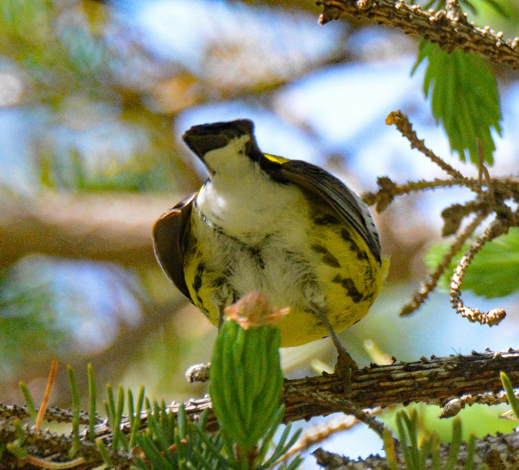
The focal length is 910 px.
> How far does the brown twig at 403,189 lie from the point of view of this shot in centimeters?
22.1 cm
> How far does the evergreen sprig at 462,99 lie from the point of view of this shot in centimeters?
21.9 cm
> How far does the bird at 271,239 lie from the point of view of this shot in centimeters?
24.4 cm
> What's the evergreen sprig at 462,99's width in centimeters?
1.7 cm
> Before I pick it up, is the bird at 271,239 wider than 10 cm? (Y/N)
N
> Measure the evergreen sprig at 462,99 for me, longest side. (in centimeters)
3.4 cm
